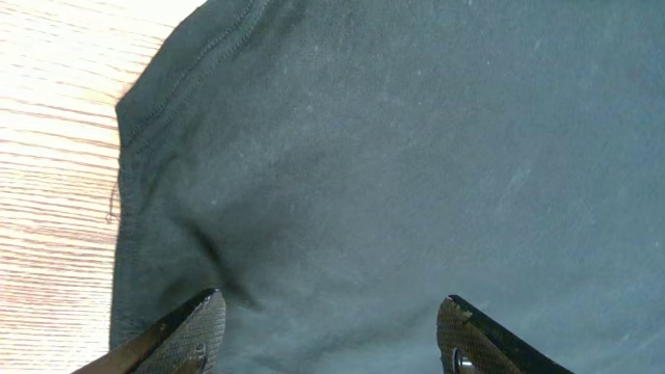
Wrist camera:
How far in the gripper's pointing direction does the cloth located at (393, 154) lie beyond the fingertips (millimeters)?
140 mm
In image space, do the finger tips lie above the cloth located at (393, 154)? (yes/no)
no
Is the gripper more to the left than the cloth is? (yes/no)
yes
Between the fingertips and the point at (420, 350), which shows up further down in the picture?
the point at (420, 350)
